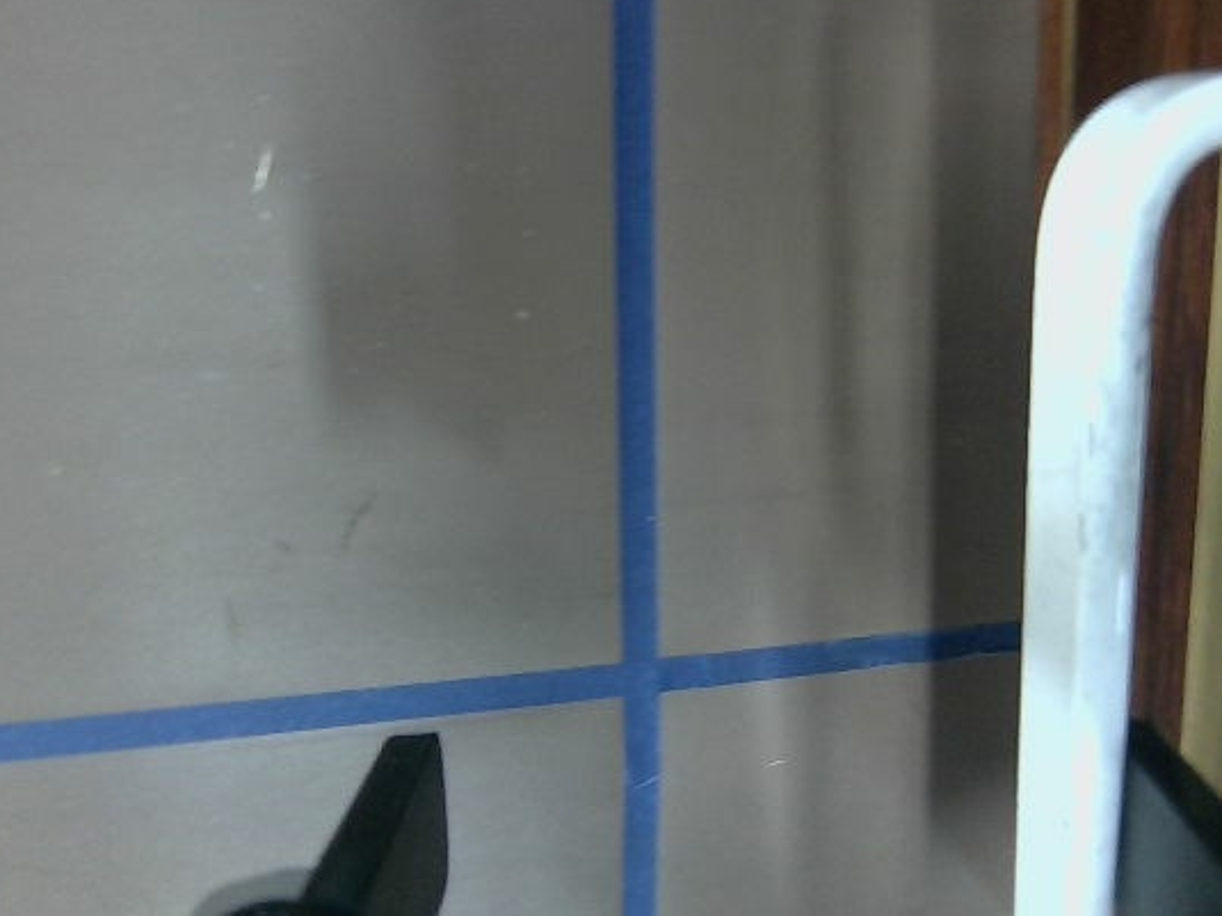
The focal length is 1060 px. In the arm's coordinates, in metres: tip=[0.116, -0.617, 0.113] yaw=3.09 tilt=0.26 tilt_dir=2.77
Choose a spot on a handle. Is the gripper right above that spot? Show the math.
Handle: at (1122, 167)
Where the gripper would land: (614, 511)
Error right in the picture ≈ 0.044 m
Error up in the picture ≈ 0.085 m
Picture right, in the arm's axes = (cos(yaw), sin(yaw)) = (cos(3.09), sin(3.09)) = (-0.999, 0.052)
Picture up, in the arm's axes = (-sin(yaw), cos(yaw)) = (-0.052, -0.999)
Move = error right · picture right + error up · picture up = 0.044 · (-0.999, 0.052) + 0.085 · (-0.052, -0.999) = (-0.048, -0.083) m
Goal = tip + move = (0.116, -0.617) + (-0.048, -0.083) = (0.068, -0.700) m
Distance to move = √((-0.048)² + (-0.083)²) = 0.096 m
Lined up (within 0.02 m)? 0.096 ≥ 0.02, so no
